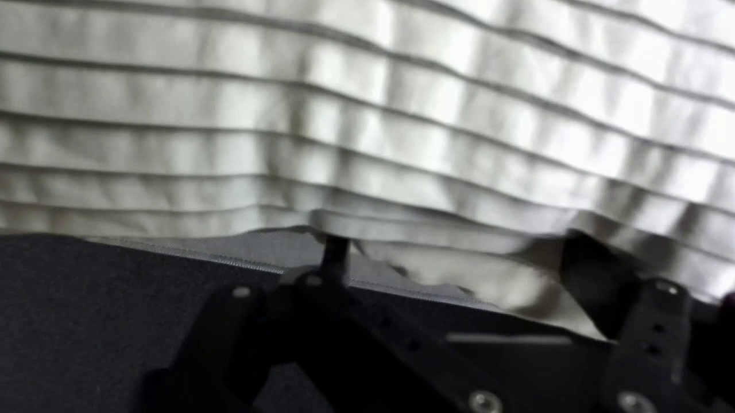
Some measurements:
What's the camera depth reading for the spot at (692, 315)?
10.8 cm
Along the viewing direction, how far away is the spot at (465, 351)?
9.4 cm
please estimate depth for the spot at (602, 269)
13.3 cm
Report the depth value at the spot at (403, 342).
8.6 cm
